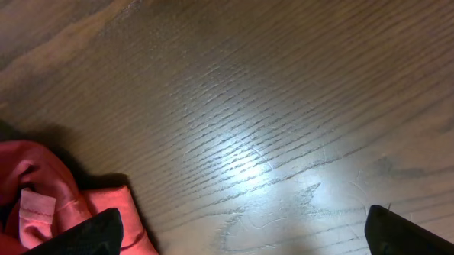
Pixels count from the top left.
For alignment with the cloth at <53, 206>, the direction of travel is left.
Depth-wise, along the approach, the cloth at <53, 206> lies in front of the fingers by 0.082 meters.
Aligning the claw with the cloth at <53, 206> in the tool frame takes 0.151 meters to the left and 0.061 meters down.
